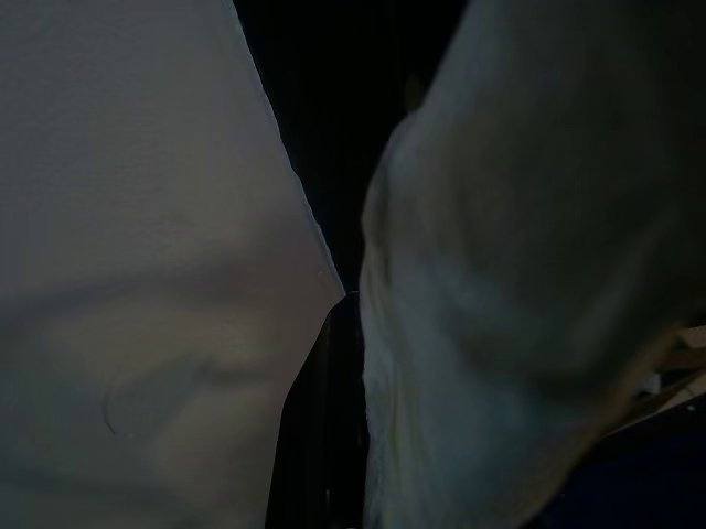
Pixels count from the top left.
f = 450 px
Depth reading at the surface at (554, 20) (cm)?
About 7.8 cm from the camera.
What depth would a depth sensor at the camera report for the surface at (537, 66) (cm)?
Approximately 7.9 cm.
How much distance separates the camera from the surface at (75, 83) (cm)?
About 11.4 cm from the camera.
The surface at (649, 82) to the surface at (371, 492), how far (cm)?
Estimated: 8.3 cm.
